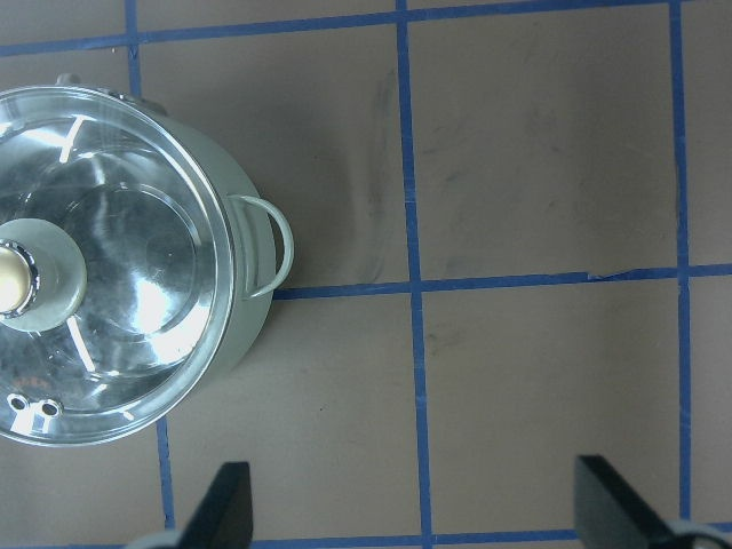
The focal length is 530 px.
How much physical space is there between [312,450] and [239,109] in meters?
0.319

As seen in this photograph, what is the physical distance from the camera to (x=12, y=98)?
346mm

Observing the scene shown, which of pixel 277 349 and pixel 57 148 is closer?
pixel 57 148

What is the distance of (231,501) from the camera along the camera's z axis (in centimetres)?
12.5

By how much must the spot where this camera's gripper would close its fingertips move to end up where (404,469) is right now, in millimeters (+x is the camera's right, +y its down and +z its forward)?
(18, 125, 332)

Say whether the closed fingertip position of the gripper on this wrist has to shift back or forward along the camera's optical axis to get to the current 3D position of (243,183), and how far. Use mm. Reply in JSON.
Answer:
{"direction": "forward", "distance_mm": 249}

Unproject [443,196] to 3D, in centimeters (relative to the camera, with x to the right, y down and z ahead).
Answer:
(6.3, -6.7, 47.2)

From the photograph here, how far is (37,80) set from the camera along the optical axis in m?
0.478

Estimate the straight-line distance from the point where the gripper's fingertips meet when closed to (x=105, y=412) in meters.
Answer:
0.298

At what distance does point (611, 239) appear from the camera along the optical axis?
46.9 cm

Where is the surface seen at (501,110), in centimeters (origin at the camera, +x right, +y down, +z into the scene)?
(11.3, -14.1, 46.5)

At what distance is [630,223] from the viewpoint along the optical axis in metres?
0.468

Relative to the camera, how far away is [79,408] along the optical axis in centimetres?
37.8

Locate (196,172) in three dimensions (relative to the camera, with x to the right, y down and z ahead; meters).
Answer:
(-0.116, -0.065, 0.347)

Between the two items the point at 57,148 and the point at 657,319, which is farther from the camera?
the point at 657,319

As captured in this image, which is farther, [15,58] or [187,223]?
[15,58]

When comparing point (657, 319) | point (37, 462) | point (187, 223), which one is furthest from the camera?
point (37, 462)

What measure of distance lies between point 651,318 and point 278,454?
1.189ft

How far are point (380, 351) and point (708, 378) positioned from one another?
0.974 feet

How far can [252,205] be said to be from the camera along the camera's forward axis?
14.90 inches

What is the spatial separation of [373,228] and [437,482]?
24.3 centimetres

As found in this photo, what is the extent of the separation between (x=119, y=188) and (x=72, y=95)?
3.77 inches

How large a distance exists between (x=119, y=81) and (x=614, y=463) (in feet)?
1.868

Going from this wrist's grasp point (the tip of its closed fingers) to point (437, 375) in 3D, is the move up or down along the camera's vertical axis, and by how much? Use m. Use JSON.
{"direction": "down", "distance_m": 0.036}

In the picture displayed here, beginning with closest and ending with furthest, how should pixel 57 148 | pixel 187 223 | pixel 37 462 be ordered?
pixel 57 148
pixel 187 223
pixel 37 462

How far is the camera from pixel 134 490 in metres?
0.502

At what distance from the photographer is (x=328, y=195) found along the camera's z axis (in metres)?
0.476
